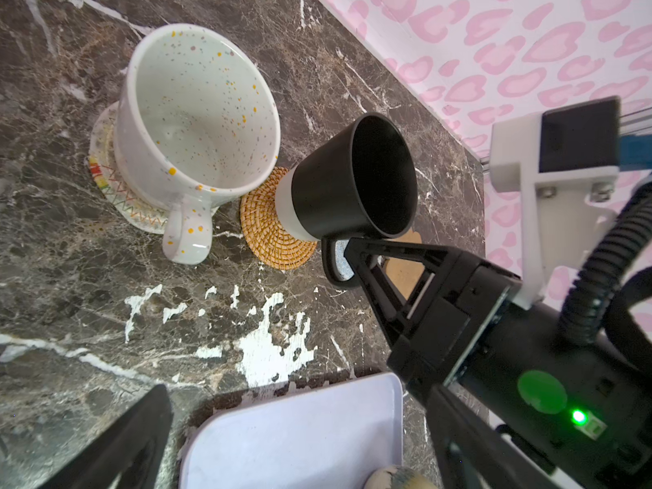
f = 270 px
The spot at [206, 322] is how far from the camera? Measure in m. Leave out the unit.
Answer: 0.234
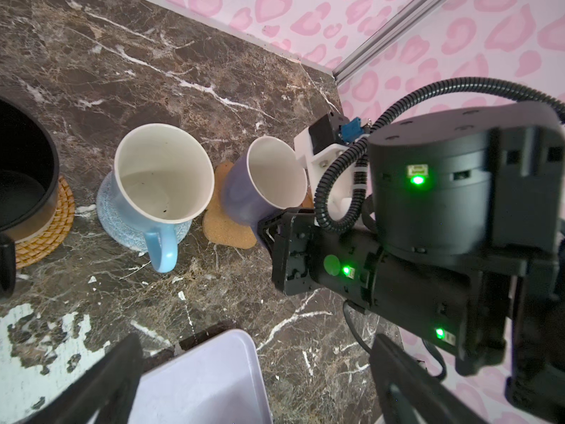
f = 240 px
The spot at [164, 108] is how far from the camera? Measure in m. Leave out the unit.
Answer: 0.314
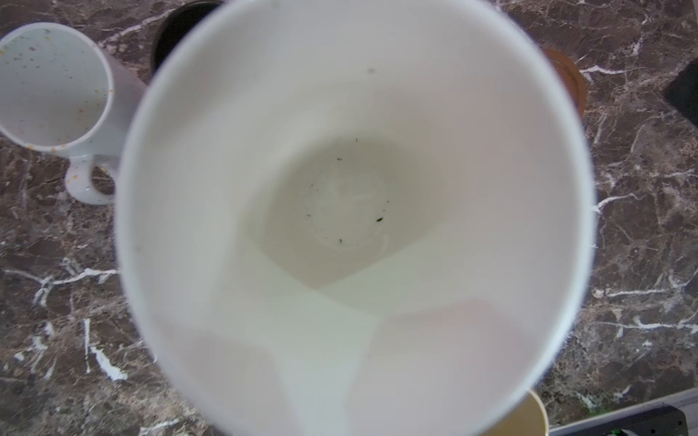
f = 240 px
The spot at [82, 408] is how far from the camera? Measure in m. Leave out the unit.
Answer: 0.270
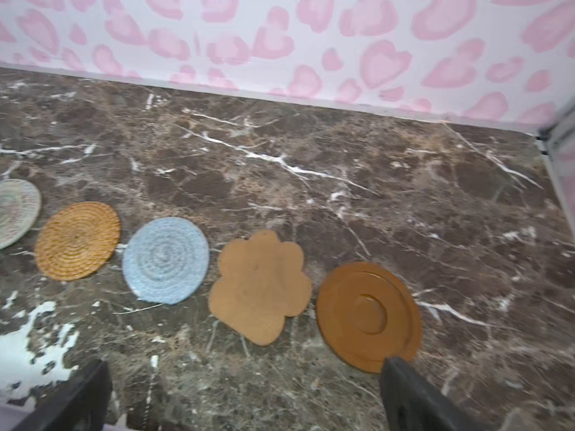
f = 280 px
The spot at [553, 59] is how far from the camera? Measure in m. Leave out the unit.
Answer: 0.451
